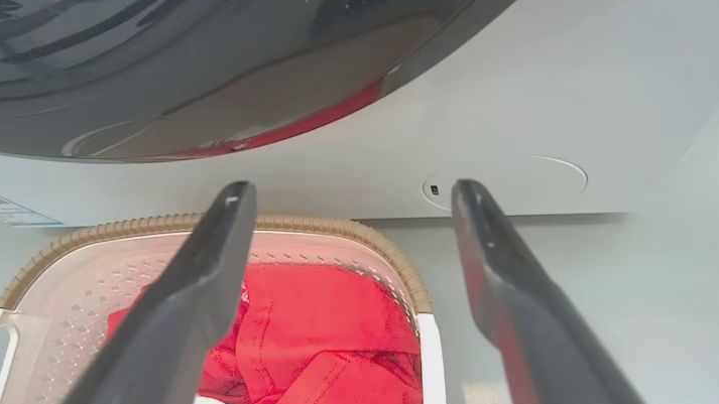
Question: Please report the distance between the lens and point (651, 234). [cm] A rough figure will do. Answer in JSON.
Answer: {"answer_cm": 37}

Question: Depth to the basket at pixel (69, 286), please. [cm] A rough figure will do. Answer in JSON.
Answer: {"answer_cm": 35}

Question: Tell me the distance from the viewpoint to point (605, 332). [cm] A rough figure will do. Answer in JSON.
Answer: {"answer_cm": 35}

